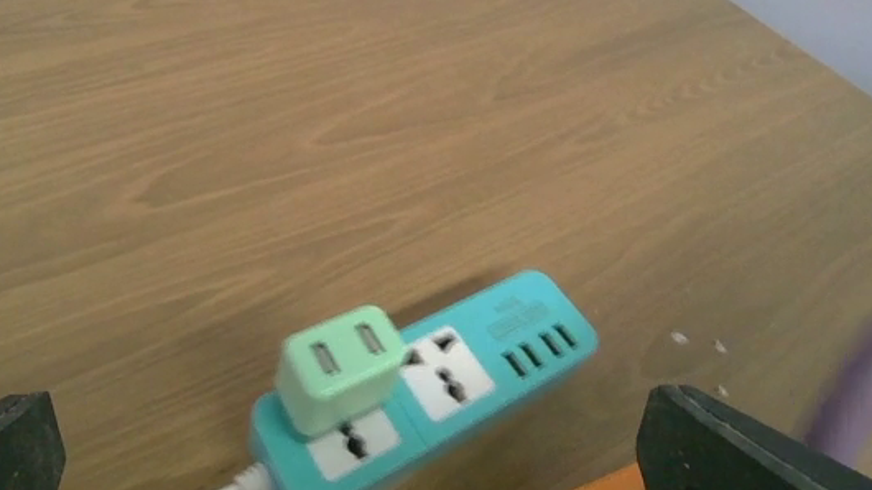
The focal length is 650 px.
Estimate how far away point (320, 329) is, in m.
0.227
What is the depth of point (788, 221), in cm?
41.5
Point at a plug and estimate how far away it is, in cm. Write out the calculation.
Position in the image: (338, 367)
Endpoints: (281, 399), (402, 339)
Apparent span = sqrt((402 - 281)^2 + (399 - 339)^2) = 135 px
Real span: about 4.8 cm
Distance from the camera = focal length * real span / apparent span = 650 * 4.8 / 135 = 23.1 cm
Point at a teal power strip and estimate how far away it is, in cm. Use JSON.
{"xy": [505, 342], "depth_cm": 28.7}
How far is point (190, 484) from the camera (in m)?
0.258
